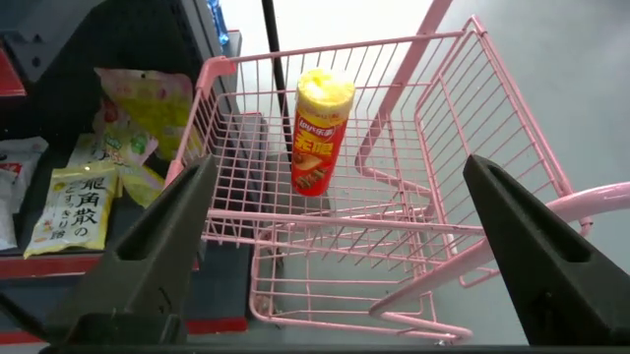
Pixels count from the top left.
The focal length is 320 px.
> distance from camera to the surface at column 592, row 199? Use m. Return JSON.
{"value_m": 0.253}
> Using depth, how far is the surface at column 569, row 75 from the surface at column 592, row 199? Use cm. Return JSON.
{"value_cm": 194.7}
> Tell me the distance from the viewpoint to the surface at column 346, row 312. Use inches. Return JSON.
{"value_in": 37.7}
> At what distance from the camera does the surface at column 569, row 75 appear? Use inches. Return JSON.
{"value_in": 67.4}
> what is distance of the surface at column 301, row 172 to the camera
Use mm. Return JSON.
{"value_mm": 488}
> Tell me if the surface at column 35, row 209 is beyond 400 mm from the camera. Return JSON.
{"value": true}
